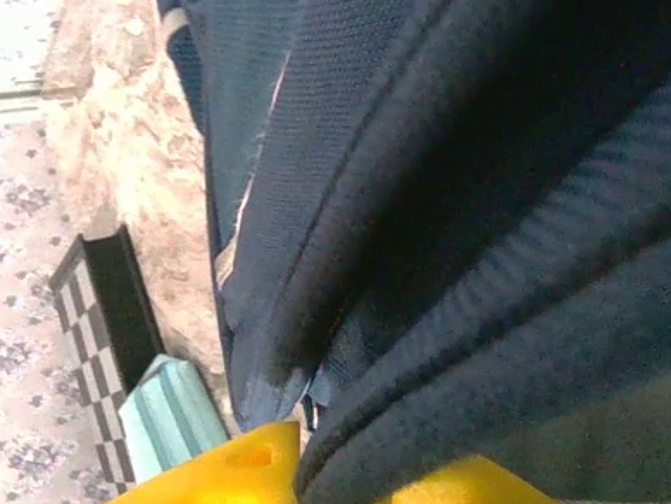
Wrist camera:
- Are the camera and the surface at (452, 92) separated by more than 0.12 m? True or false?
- False.
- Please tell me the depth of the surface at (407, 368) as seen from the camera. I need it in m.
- Around 0.063 m.
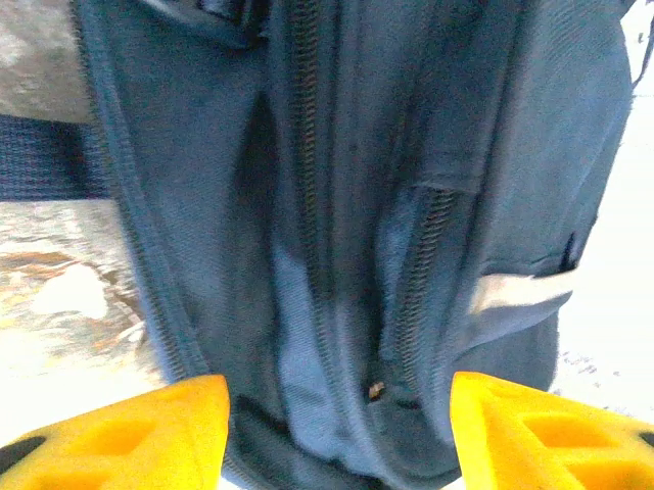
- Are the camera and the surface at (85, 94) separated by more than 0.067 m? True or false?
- True.
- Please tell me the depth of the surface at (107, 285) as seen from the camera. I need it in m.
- Around 0.142 m.
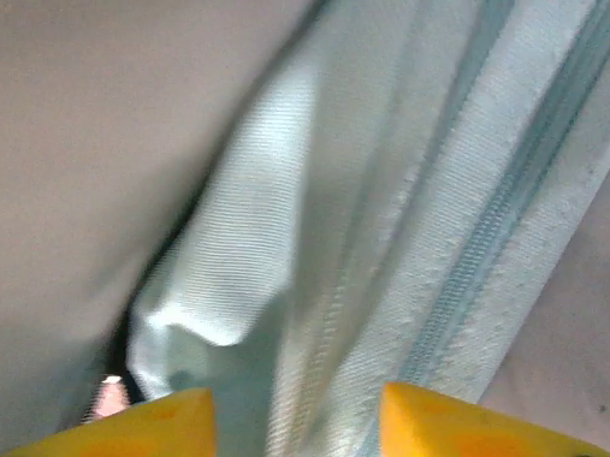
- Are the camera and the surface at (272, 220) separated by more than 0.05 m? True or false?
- True.
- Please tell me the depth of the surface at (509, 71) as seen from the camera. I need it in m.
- Around 0.097 m.
